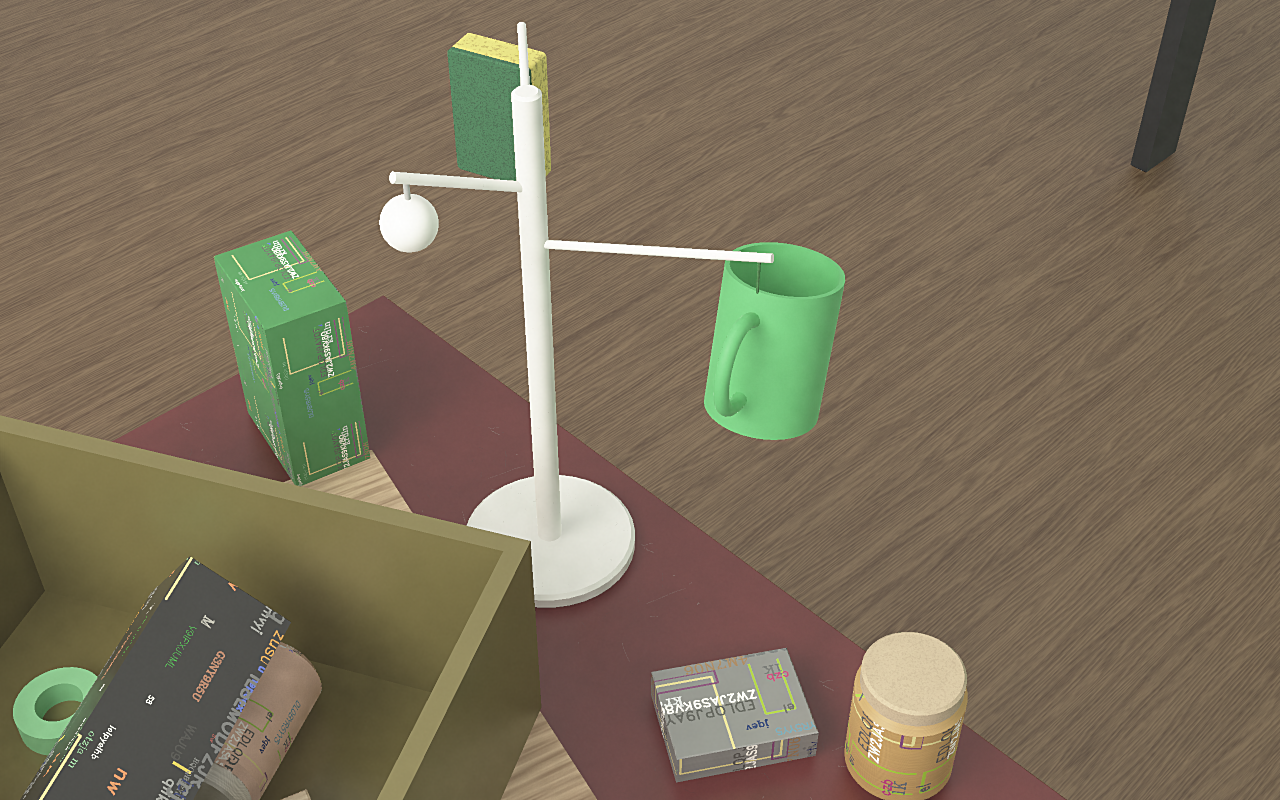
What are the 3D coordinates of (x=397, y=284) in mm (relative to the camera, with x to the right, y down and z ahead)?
(-416, -198, 2737)

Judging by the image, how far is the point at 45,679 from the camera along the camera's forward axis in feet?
3.606

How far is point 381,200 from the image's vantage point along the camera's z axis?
9.583 feet

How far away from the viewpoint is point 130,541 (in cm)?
110.7

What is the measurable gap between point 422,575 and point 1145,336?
1.894 m

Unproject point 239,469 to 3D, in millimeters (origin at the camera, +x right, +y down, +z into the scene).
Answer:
(-323, 56, 1285)

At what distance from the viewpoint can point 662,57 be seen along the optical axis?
3.301 m

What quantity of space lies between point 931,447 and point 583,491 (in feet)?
4.234

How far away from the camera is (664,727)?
1.079 meters

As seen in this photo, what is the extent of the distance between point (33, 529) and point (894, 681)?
61.2cm

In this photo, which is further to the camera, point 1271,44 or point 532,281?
point 1271,44

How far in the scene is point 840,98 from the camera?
318.4 cm

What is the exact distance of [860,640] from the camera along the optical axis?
2162mm

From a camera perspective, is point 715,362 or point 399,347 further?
point 399,347

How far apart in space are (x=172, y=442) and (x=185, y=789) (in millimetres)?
449

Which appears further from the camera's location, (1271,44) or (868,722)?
(1271,44)

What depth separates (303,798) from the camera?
1.011 metres
